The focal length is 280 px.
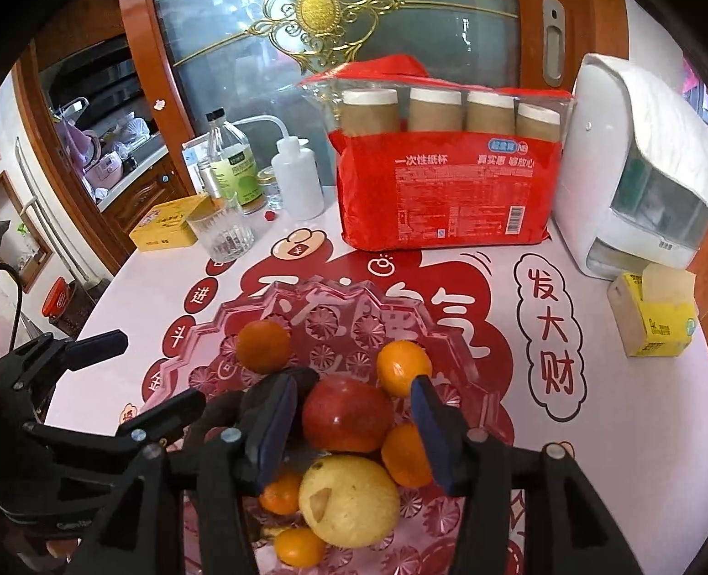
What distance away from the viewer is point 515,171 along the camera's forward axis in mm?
256

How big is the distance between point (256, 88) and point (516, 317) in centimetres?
53.9

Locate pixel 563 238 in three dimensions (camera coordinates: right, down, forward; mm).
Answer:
(308, -78, 322)

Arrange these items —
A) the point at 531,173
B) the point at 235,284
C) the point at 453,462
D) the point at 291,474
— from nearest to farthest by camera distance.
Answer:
1. the point at 453,462
2. the point at 291,474
3. the point at 531,173
4. the point at 235,284

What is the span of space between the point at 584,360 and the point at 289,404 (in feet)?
0.989

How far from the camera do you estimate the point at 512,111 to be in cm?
22.2

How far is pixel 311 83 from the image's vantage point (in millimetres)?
227

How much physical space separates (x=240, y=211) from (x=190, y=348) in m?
0.219

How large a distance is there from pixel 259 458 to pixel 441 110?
0.303m

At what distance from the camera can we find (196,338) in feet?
0.710

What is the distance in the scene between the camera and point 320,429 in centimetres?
16.9

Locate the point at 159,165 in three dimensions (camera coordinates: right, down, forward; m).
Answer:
(-1.027, -0.677, 1.122)

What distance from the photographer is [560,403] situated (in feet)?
0.646

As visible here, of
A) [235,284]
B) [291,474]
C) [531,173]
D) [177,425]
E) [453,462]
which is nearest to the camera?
[453,462]

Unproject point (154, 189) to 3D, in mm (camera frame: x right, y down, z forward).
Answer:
(-1038, -539, 1123)

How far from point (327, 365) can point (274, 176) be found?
320 millimetres

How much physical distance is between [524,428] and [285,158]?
428mm

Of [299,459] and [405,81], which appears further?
[405,81]

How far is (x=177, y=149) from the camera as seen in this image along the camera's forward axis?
461 millimetres

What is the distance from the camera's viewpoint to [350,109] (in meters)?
0.234

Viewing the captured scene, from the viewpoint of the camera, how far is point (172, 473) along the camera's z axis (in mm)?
57

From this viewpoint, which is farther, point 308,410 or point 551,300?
point 551,300
